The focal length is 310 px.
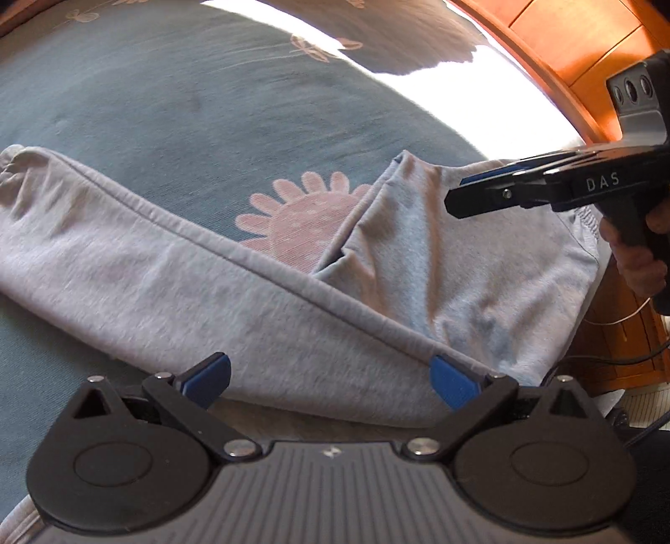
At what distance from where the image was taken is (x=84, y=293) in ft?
0.542

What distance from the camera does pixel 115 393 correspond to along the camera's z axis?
0.248 ft

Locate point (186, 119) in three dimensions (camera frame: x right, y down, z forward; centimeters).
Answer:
(-14.3, -16.0, 25.2)

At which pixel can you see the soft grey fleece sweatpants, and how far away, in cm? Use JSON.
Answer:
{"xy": [259, 310], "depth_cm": 19.4}

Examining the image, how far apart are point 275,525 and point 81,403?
0.070 meters

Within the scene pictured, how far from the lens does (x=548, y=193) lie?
14.5 cm

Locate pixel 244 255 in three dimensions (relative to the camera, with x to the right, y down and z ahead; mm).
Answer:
(-57, -18, 200)

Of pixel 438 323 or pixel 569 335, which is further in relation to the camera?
pixel 569 335

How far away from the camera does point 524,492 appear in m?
0.042

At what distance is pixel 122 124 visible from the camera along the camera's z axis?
0.749 ft

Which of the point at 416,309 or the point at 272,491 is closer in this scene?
the point at 272,491

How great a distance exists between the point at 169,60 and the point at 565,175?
1.356ft

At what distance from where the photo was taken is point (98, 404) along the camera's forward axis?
7.4 cm

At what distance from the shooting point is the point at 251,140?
0.877ft

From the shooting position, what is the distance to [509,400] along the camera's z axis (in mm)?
76

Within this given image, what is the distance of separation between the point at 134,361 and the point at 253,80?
310mm

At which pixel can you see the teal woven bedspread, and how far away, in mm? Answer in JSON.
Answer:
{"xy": [175, 96], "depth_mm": 256}

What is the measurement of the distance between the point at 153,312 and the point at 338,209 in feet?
0.572

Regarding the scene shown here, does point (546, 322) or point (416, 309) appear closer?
point (416, 309)
